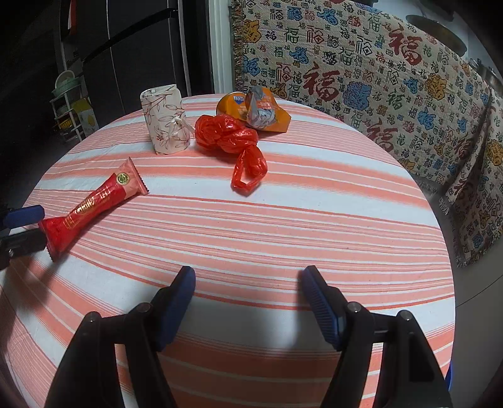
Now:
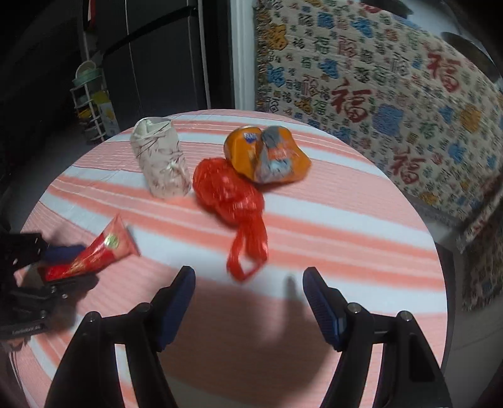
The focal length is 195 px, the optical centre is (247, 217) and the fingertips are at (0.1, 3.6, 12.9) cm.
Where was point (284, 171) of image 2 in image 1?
[270, 117]
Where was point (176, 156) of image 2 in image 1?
[180, 112]
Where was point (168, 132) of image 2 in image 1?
[174, 91]
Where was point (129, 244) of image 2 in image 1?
[138, 183]
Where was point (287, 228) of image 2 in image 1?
[279, 160]
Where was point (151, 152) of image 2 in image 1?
[159, 107]
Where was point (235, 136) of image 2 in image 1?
[226, 99]
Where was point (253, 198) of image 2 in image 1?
[249, 130]
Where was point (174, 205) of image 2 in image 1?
[177, 156]
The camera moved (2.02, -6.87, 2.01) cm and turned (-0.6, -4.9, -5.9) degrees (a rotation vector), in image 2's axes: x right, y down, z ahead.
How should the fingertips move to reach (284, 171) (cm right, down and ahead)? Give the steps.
Same point in image 1: (270, 117)
Lens distortion: too large to triangulate
Depth by eye ≈ 17.6 cm
Right of the camera ≈ 3.5 cm
Down from the camera ≈ -4.3 cm
From the fingertips = (right, down, depth) - fingertips = (3.5, -4.3, 17.6) - (0.1, 3.6, 12.9) = (3.4, -7.9, 4.7) cm
Would the fingertips close on that exact spot? no
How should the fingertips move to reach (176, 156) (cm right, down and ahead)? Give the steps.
Same point in image 1: (180, 112)
Lens distortion: too large to triangulate
Depth by eye ≈ 17.0 cm
Right of the camera ≈ -6.7 cm
Down from the camera ≈ -5.8 cm
From the fingertips = (right, down, depth) - fingertips = (-6.7, -5.8, 17.0) - (0.1, 3.6, 12.9) = (-6.8, -9.4, 4.1) cm
Would the fingertips close on that exact spot? no
